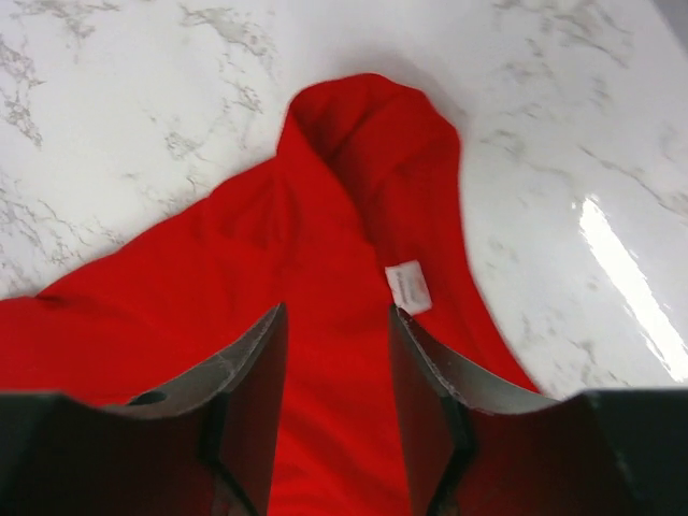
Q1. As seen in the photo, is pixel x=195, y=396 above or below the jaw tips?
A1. Below.

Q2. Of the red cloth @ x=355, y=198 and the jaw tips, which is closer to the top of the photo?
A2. The red cloth @ x=355, y=198.

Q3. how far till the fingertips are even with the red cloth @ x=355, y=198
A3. 0.090m.

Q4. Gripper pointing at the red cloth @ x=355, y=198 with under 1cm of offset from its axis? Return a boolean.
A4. False

